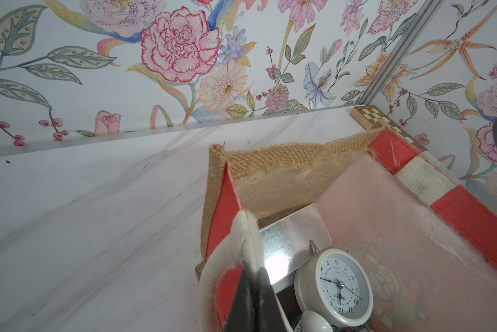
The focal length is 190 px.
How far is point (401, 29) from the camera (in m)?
0.662
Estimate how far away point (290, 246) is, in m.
0.253
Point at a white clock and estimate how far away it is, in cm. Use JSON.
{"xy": [332, 283], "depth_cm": 22.2}
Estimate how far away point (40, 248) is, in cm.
26.5
